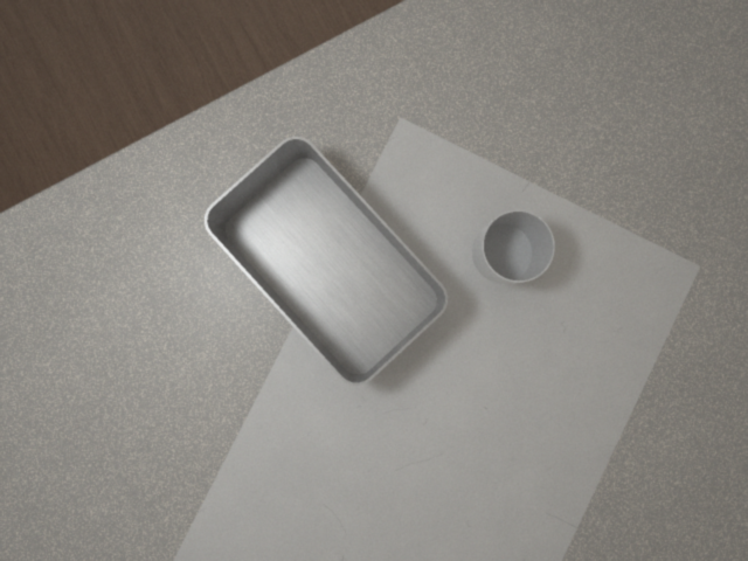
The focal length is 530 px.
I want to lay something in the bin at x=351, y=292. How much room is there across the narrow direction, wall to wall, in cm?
9.9 centimetres.
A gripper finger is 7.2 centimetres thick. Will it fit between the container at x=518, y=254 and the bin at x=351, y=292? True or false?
False.
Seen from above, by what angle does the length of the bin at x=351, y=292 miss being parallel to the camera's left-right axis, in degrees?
47 degrees.
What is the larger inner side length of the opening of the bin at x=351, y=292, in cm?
17.4 centimetres.
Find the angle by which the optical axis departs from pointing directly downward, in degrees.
3 degrees.
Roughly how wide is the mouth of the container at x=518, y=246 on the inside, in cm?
5.3 centimetres.
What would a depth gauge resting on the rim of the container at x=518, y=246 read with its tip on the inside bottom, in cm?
4.7 centimetres.
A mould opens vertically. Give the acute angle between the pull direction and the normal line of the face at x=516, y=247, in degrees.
0 degrees.
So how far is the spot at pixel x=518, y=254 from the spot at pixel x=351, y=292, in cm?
14.5 centimetres.
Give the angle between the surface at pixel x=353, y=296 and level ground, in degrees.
0 degrees.
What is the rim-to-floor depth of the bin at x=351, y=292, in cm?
5.0 centimetres.
